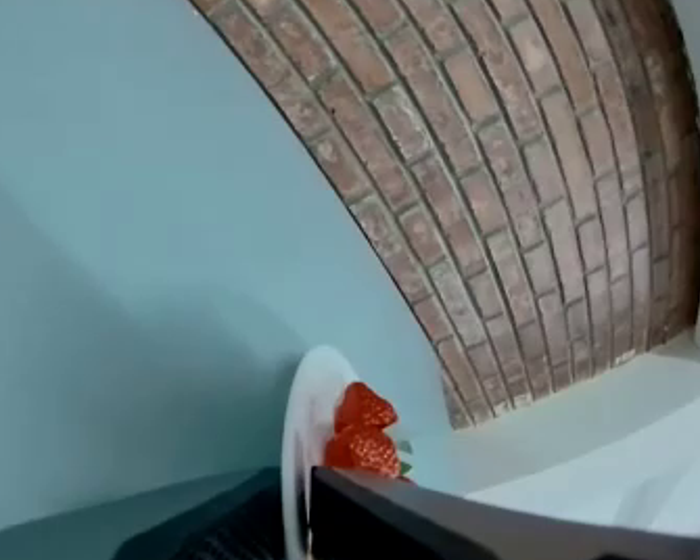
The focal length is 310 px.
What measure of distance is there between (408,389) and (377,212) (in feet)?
0.978

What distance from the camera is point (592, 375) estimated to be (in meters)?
0.741

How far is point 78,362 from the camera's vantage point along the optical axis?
7.5 centimetres

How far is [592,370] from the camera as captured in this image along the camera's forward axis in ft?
2.406

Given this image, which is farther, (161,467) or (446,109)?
(446,109)

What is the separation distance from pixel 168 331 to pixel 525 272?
2.098ft

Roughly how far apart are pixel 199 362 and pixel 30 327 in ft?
0.222

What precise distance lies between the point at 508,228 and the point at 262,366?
535 mm

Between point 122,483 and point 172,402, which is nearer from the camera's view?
point 122,483

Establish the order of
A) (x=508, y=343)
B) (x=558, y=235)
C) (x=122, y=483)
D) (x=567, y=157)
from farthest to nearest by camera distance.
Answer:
(x=508, y=343) > (x=558, y=235) > (x=567, y=157) > (x=122, y=483)

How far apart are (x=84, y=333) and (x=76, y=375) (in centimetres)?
1.5

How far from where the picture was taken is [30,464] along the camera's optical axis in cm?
4.8

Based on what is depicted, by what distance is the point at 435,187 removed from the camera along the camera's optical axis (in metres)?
0.518

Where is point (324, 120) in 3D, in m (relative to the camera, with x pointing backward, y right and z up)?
(-0.465, -0.033, 0.246)

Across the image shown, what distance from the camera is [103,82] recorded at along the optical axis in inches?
5.52

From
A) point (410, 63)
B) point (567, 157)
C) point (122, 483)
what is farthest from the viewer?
point (567, 157)

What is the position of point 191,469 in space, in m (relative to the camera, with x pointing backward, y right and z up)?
(-0.096, -0.059, -0.071)

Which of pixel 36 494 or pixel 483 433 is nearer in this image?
pixel 36 494

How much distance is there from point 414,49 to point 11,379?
0.546 m

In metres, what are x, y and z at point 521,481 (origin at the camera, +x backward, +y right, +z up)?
(-0.653, 0.441, -0.480)

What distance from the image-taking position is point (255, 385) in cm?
14.5

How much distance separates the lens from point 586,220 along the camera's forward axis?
0.540m

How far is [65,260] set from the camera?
85 mm
